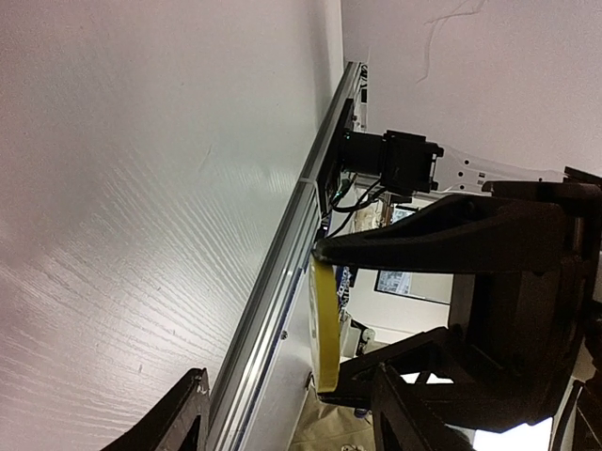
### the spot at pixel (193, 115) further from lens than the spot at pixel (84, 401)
yes

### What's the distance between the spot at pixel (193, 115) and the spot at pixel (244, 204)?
3.7 inches

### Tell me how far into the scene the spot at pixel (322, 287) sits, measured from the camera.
3.7 inches

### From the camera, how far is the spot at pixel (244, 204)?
9.3 inches

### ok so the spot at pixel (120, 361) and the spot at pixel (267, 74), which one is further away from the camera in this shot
the spot at pixel (267, 74)

